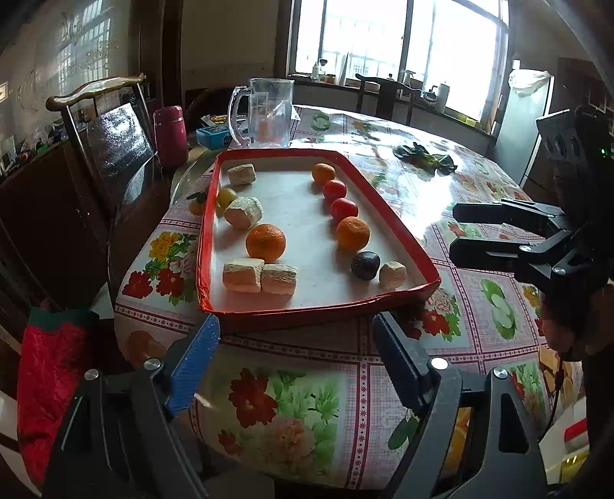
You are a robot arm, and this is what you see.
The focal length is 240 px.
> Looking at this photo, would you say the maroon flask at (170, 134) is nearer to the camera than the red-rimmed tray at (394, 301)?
No
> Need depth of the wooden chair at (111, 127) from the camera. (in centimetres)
43.9 centimetres
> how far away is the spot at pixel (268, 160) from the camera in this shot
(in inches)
14.8 inches
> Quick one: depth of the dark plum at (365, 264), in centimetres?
20.4 centimetres
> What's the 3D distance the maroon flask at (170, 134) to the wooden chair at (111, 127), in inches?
10.7 inches
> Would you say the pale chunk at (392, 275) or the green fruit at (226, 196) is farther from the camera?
The green fruit
